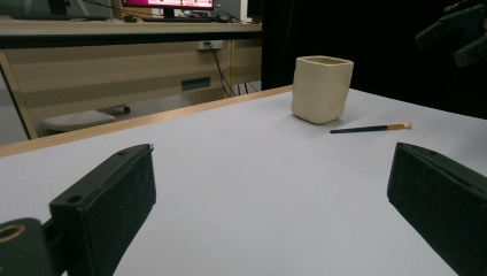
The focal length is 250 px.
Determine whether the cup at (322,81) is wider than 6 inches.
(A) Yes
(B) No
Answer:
B
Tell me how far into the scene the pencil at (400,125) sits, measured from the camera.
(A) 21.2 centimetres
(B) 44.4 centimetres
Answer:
B
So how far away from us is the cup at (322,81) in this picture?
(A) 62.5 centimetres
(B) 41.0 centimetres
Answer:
B
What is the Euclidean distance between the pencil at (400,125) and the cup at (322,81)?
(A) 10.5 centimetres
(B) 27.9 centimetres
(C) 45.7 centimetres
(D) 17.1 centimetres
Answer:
D
